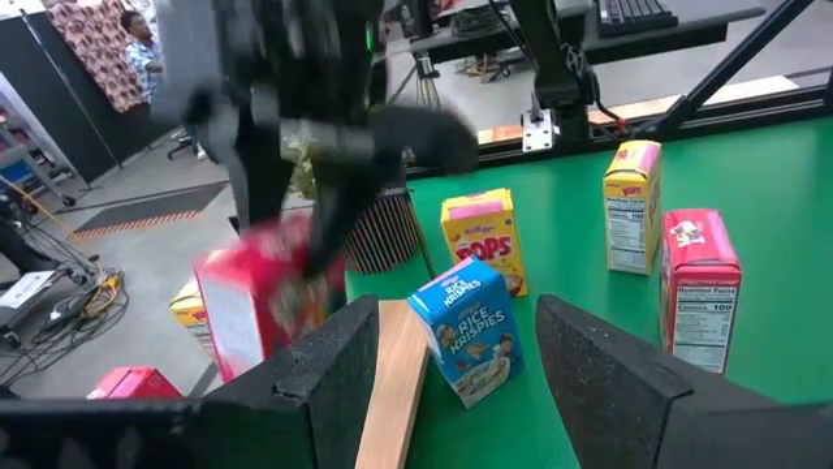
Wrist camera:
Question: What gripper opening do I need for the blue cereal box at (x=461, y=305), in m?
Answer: 0.076m.

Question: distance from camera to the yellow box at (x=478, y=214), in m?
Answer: 0.422m.

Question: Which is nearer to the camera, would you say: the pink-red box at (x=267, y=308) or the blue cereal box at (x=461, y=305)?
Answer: The pink-red box.

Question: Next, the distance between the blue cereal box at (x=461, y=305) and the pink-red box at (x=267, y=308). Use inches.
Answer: 6.6in.

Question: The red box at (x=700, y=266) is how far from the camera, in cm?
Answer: 29.0cm.

